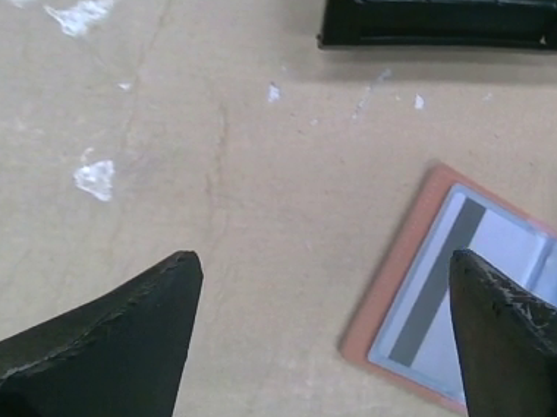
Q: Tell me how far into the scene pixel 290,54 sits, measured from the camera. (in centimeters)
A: Around 26.2cm
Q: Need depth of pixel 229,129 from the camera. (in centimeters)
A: Around 26.1cm
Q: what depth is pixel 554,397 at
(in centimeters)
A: Around 7.4cm
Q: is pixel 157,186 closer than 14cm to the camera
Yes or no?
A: No
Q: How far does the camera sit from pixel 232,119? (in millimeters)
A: Around 260mm
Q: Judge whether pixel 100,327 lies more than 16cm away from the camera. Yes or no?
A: No
